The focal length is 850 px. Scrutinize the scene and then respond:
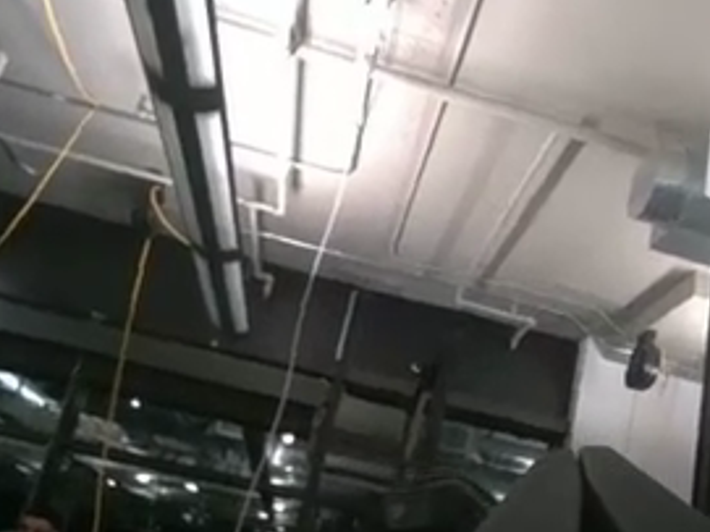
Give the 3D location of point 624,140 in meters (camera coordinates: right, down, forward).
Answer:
(0.867, -0.406, 2.657)

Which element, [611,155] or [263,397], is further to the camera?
[263,397]

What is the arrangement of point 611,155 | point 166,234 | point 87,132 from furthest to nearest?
point 166,234 > point 87,132 > point 611,155

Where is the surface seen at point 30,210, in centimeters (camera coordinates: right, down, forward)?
(-153.3, -25.3, 444.6)

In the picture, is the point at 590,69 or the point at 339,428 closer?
the point at 590,69

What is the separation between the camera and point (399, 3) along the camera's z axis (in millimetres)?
2473

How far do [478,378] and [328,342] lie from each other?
2.454 ft

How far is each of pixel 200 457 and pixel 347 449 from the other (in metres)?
0.653

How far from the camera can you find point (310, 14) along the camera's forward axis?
2.623 m

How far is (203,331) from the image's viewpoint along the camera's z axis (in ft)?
13.814

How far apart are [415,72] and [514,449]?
81.79 inches

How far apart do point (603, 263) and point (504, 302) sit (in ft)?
2.146

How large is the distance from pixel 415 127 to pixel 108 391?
2010 mm

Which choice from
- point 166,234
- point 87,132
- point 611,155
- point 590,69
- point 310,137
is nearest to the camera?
point 590,69

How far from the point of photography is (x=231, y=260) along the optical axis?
131.97 inches

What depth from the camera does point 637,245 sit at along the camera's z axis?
3227 millimetres

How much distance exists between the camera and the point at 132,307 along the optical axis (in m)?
4.244

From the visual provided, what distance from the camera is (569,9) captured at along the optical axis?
7.440 feet

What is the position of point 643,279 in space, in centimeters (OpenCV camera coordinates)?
(121.8, 5.2, 345.6)

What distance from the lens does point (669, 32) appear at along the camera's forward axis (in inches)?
87.30

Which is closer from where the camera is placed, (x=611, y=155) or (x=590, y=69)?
(x=590, y=69)

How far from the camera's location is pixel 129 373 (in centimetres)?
411.4

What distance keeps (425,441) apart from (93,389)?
4.999 feet
